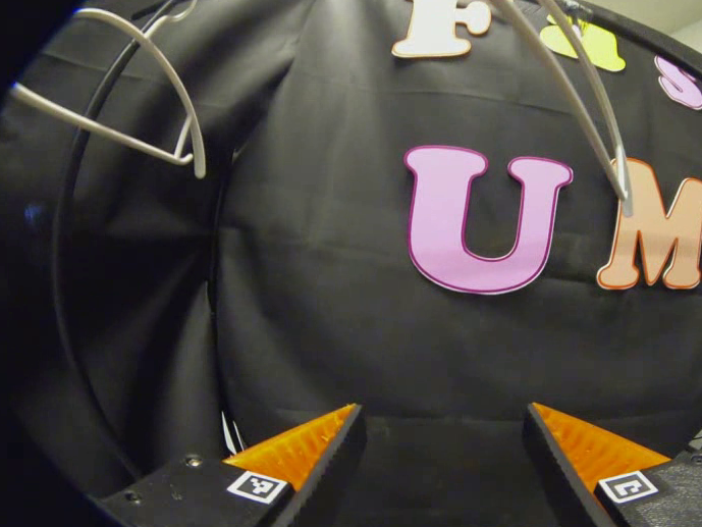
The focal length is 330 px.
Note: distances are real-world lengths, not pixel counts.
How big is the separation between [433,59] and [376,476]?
943 millimetres

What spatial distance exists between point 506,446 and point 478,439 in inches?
2.61

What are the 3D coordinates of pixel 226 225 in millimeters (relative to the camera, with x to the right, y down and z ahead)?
(-224, -72, 545)

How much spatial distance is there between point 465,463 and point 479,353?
27.4cm

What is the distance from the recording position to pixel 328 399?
0.522m

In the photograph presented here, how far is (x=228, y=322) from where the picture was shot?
0.546m

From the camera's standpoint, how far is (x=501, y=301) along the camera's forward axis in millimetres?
491

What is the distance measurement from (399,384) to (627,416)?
1.647 feet

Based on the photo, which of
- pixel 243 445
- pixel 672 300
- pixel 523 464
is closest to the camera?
pixel 672 300

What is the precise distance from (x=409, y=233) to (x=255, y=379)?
1.301ft

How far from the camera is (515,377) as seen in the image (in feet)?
1.590

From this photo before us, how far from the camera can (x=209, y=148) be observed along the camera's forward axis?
0.467m

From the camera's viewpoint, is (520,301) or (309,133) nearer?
(520,301)

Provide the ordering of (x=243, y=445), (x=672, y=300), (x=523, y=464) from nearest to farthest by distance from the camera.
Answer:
(x=672, y=300) → (x=523, y=464) → (x=243, y=445)

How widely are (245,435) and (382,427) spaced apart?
11.23 inches

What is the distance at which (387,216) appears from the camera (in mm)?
525

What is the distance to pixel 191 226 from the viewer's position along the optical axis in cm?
49.5

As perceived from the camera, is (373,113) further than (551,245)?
Yes

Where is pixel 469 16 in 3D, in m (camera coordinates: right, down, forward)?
(0.201, -0.624, 0.488)

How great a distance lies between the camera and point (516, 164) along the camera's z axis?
0.471 m

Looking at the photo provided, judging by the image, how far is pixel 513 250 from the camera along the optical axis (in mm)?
481

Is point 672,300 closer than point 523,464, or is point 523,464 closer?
point 672,300

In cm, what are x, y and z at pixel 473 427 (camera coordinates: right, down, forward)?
(20.1, 34.5, 49.5)
